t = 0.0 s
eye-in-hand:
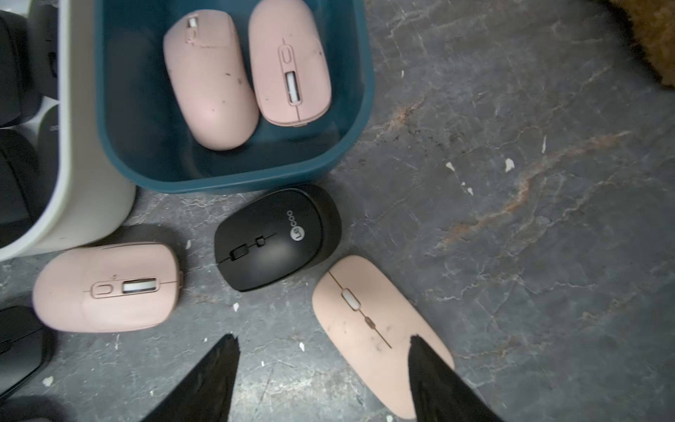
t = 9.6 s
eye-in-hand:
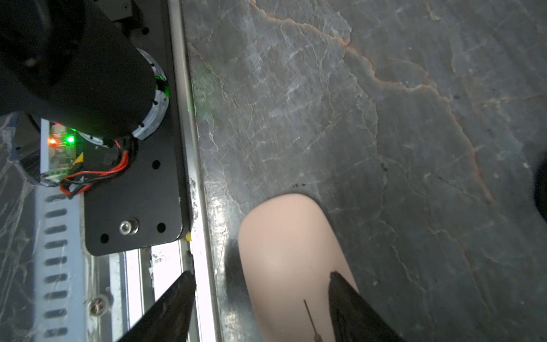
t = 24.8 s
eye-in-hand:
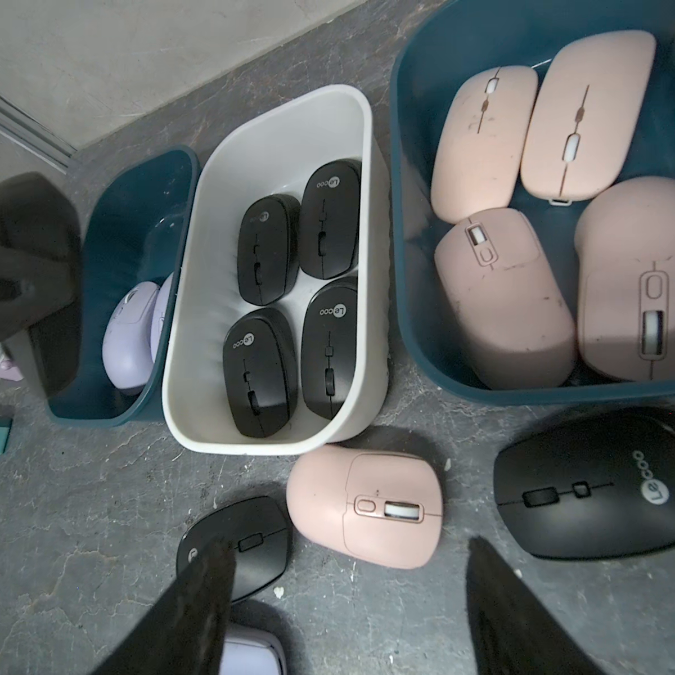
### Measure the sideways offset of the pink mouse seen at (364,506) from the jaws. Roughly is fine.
5 millimetres right

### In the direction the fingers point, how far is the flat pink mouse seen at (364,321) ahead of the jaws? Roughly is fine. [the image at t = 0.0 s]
49 millimetres

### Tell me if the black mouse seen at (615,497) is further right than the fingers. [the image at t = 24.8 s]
yes

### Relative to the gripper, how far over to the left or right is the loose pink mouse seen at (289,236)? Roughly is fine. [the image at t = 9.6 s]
14 millimetres right

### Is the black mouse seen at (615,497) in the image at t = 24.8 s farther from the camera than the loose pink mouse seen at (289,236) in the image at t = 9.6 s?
yes

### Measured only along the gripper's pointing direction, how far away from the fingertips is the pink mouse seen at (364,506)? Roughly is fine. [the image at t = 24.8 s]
89 millimetres

